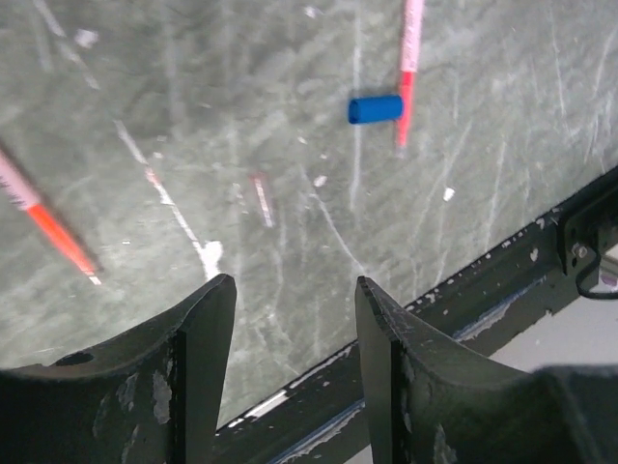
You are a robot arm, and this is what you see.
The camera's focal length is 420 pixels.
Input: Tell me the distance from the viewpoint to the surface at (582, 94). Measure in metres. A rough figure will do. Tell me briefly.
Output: Depth: 0.32 m.
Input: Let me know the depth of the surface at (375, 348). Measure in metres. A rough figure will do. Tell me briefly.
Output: 0.10 m.
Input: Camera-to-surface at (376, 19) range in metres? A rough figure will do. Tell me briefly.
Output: The camera is 0.24 m from the surface at (376, 19).
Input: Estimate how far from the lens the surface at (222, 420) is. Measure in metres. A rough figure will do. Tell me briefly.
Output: Around 0.30 m.
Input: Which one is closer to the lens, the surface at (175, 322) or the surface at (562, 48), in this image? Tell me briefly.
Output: Closer: the surface at (175, 322)
